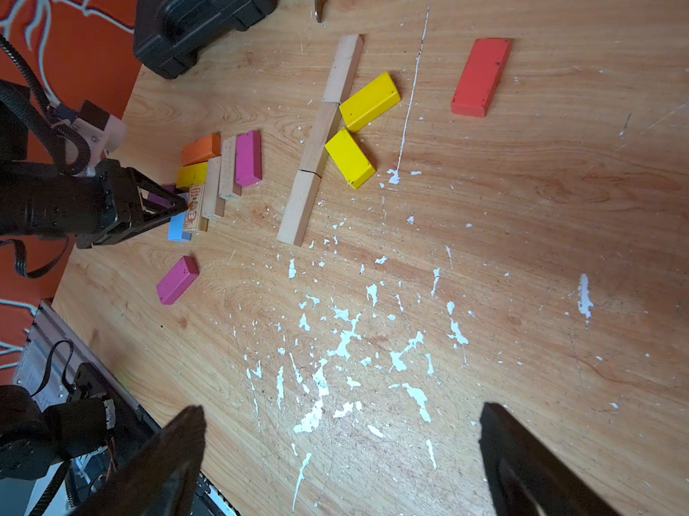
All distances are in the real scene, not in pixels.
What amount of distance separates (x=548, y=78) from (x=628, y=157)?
0.286 ft

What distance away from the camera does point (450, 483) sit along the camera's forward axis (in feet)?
0.80

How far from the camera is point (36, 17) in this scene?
0.47 meters

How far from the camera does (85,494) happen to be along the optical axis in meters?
0.42

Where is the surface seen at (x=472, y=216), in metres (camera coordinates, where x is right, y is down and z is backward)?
(0.110, -0.034, -0.266)

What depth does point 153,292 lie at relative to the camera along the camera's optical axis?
44.2 centimetres

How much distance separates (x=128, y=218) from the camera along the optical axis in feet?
1.11

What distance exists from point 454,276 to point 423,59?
21.0cm

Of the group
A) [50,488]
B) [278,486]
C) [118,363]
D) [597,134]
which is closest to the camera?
[597,134]

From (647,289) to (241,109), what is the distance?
0.46 m

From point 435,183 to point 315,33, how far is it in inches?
10.12

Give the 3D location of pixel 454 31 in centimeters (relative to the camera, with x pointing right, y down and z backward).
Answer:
(11.0, -21.1, -30.1)

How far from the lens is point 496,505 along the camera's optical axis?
0.09m

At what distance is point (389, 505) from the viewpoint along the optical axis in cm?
26.0

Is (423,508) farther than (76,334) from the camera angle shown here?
No

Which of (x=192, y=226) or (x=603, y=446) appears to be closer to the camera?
(x=603, y=446)

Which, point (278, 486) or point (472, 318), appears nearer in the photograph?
point (472, 318)

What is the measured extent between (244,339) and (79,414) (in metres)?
0.24

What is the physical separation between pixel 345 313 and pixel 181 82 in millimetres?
468

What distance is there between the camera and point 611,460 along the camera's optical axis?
0.671ft

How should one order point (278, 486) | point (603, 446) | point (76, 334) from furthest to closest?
point (76, 334)
point (278, 486)
point (603, 446)

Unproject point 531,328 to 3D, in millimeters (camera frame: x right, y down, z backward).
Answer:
(140, 48, -235)

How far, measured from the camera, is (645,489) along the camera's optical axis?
7.71 inches
